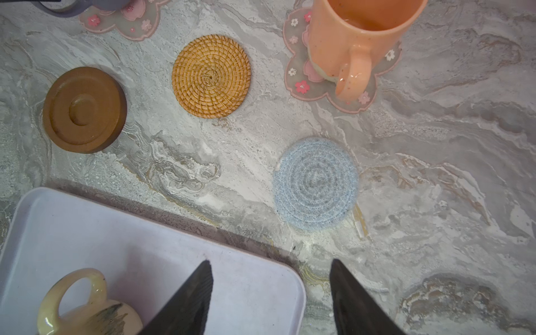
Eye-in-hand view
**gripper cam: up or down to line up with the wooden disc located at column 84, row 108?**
Up

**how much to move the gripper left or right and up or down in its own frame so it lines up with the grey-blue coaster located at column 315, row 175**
5.8 cm to the right, 2.9 cm down

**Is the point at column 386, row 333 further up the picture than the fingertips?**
No

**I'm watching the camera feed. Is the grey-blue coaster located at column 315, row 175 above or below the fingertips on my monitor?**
Above

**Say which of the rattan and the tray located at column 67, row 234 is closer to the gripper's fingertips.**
The rattan

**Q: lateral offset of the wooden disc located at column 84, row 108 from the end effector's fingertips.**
25.3 cm to the left

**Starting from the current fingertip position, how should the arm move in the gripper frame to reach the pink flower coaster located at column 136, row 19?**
19.0 cm to the left, 14.1 cm up, 26.1 cm forward

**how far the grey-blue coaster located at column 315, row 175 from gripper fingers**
15.7 cm

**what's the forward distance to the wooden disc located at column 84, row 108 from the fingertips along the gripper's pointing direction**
19.6 cm

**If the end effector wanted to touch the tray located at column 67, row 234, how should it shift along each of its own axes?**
26.5 cm to the left, 10.0 cm down, 11.8 cm forward

